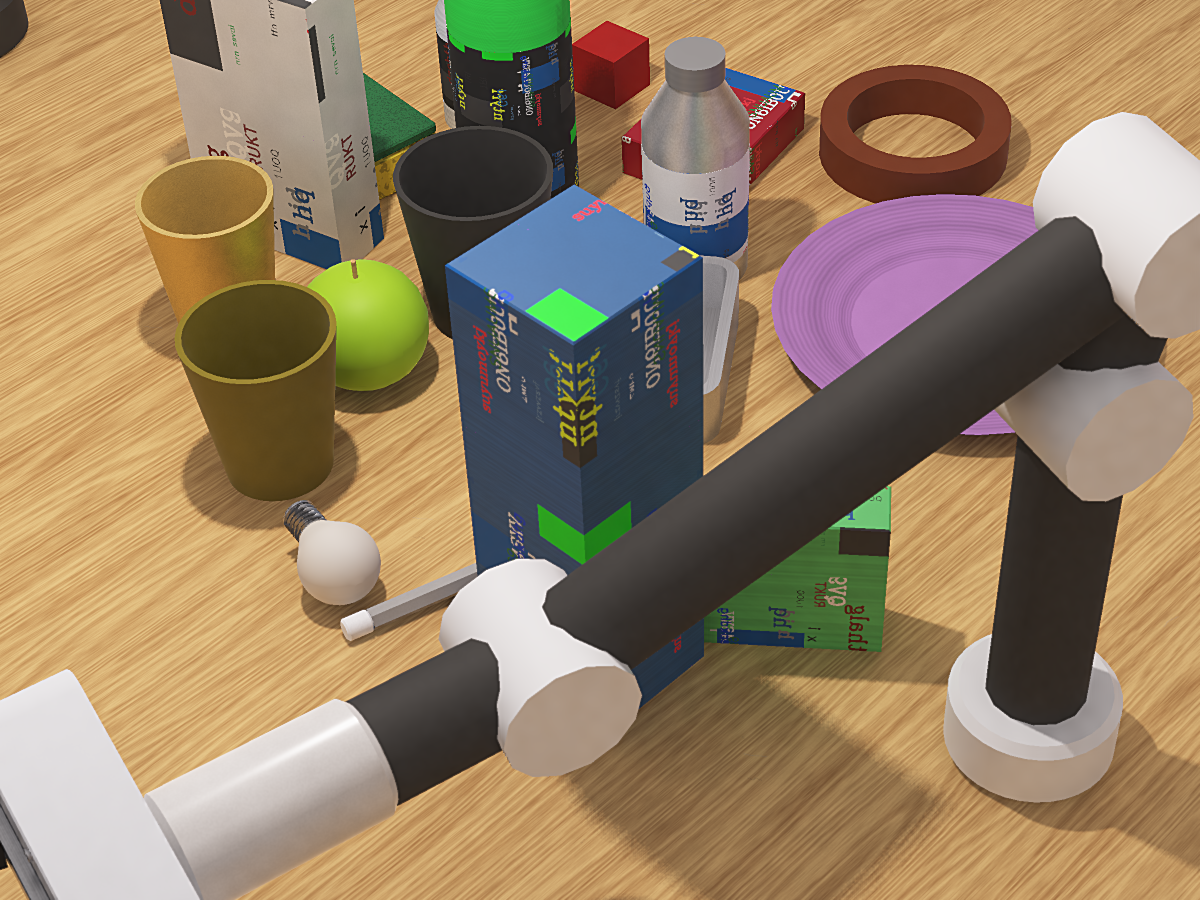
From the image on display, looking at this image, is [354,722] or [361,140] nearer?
[354,722]

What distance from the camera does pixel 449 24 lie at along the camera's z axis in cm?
111.7

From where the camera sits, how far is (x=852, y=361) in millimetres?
1096

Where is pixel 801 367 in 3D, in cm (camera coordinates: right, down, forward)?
(9.9, -4.1, 108.4)

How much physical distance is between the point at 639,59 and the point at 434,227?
0.854ft

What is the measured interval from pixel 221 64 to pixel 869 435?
50.2 cm

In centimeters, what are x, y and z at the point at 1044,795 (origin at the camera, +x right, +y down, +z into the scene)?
(18.1, 14.1, 89.7)

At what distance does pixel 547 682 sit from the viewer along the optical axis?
762mm

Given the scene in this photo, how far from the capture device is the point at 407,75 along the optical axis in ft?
4.305

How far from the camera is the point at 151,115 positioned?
129.1 centimetres

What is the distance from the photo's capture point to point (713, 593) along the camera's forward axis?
0.773m

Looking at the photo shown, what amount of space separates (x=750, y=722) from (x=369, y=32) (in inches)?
23.20

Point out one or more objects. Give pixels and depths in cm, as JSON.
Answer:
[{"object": "bulb", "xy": [332, 555], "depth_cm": 97.4}]

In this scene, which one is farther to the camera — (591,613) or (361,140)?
(361,140)

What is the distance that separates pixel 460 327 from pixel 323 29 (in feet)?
1.002

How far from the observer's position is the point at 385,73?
51.76 inches

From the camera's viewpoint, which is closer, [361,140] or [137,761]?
[137,761]

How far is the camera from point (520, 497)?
34.19 inches
